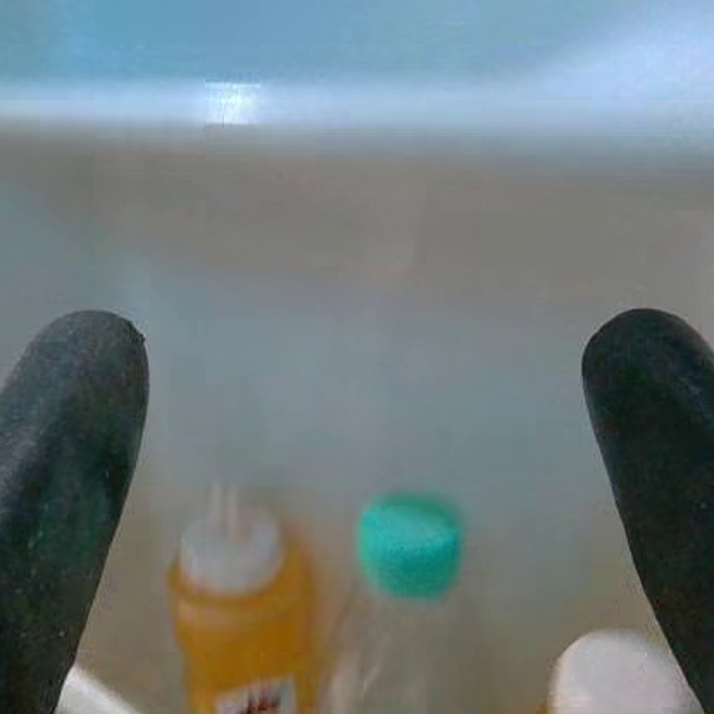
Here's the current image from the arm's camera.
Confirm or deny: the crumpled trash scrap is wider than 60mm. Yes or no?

I can't find the crumpled trash scrap in this picture.

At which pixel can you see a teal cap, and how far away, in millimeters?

[407, 549], 171mm

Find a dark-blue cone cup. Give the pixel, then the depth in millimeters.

I can't tell, because I don't see any dark-blue cone cup.

